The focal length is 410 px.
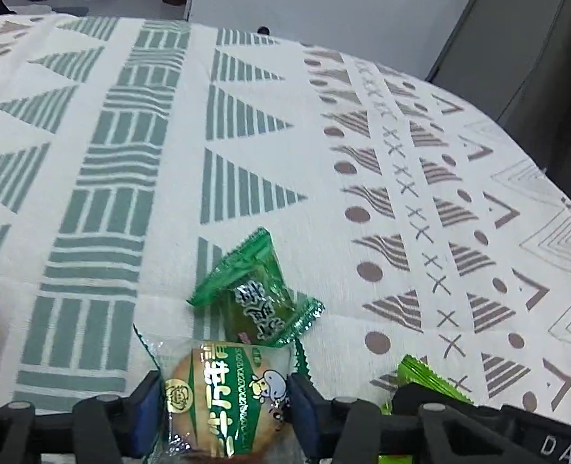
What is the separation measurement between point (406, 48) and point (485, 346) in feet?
4.596

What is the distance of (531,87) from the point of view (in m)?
0.484

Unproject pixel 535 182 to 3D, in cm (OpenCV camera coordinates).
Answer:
(27.6, -6.2, 38.2)

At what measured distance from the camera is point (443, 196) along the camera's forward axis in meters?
0.330

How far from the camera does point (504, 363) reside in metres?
0.239

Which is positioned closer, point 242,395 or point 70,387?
point 242,395

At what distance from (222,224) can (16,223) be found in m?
0.125

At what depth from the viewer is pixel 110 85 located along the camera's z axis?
30.8 cm

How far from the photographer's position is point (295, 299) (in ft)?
0.720

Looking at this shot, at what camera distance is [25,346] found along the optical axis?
157mm

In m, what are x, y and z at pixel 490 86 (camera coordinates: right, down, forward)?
(0.659, -0.474, 1.107)

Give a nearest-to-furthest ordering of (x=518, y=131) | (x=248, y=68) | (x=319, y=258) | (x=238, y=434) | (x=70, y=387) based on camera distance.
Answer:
(x=238, y=434), (x=70, y=387), (x=319, y=258), (x=248, y=68), (x=518, y=131)

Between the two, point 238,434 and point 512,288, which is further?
point 512,288

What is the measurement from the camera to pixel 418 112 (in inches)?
16.23

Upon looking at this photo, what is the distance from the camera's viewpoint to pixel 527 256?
0.320m

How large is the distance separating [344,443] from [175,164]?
0.741 feet

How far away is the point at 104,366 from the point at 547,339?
315 mm

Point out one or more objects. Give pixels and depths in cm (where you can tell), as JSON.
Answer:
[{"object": "patterned tablecloth", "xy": [125, 150], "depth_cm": 26.1}, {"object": "clear green-edged wrapper", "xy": [223, 400]}, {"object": "dark green candy packet", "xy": [261, 297], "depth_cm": 18.4}]
